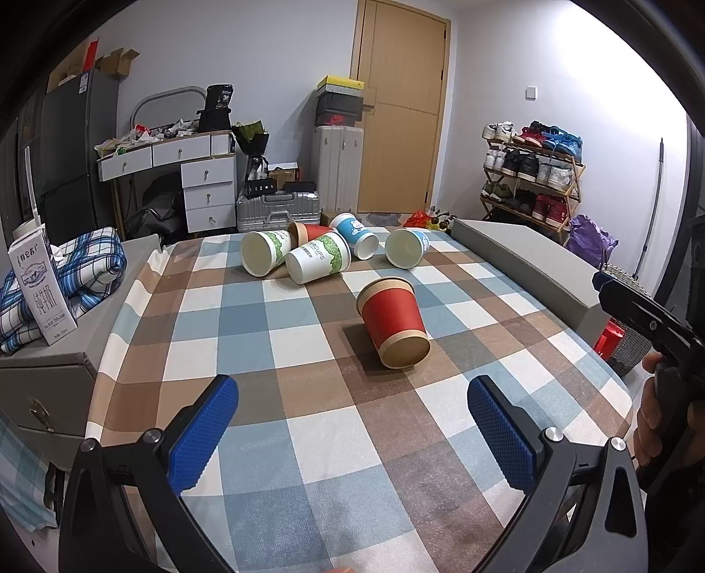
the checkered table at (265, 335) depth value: 30 centimeters
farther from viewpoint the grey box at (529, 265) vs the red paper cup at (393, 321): the grey box
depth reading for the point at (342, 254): 41 centimeters
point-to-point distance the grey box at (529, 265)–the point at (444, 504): 48 centimeters
